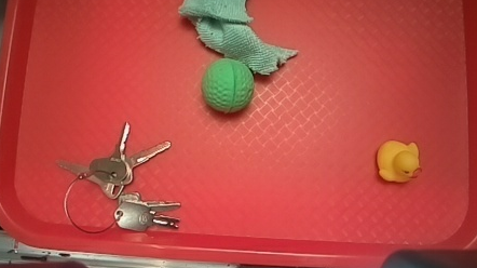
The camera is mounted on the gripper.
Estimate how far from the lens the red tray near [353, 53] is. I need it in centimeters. 30.9 cm
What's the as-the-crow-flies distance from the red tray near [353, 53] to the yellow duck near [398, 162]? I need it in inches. 4.0 in
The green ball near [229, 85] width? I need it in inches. 1.7 in
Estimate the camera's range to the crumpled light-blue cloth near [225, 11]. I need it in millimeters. 301 mm
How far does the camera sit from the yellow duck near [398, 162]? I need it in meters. 0.285 m
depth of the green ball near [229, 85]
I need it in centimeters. 28.3 cm
